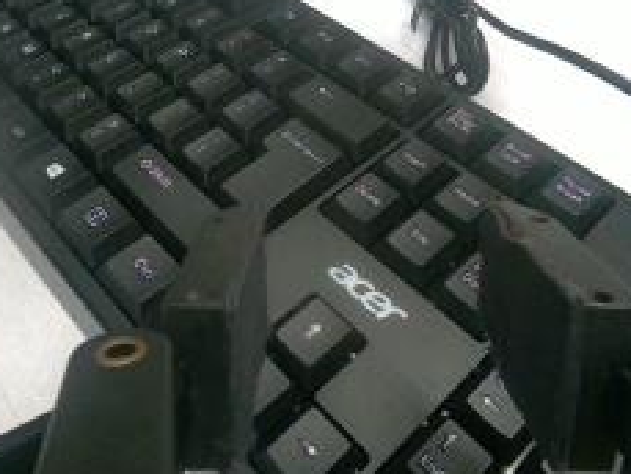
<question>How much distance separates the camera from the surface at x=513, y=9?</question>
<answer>0.255 m.</answer>
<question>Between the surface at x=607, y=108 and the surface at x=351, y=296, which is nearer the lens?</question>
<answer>The surface at x=351, y=296.</answer>
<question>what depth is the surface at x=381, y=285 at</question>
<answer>0.152 m.</answer>
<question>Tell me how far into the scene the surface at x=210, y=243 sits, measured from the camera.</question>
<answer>0.089 m.</answer>
